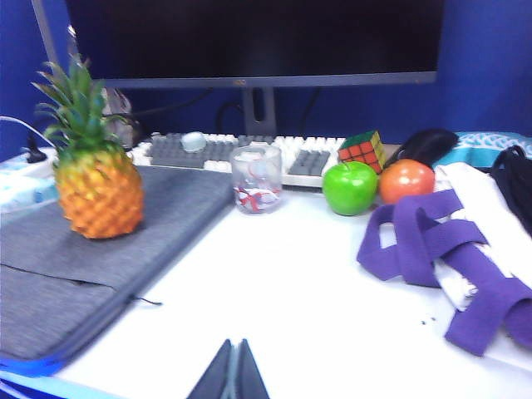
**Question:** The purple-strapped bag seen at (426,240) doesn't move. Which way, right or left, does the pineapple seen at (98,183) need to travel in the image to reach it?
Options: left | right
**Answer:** right

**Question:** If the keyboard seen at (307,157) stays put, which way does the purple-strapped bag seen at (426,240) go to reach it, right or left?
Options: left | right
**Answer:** left

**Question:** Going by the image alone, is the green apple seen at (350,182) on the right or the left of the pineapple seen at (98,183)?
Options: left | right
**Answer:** right

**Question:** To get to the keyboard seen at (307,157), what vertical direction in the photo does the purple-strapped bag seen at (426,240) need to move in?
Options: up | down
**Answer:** up

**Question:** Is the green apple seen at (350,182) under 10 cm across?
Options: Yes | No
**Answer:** Yes

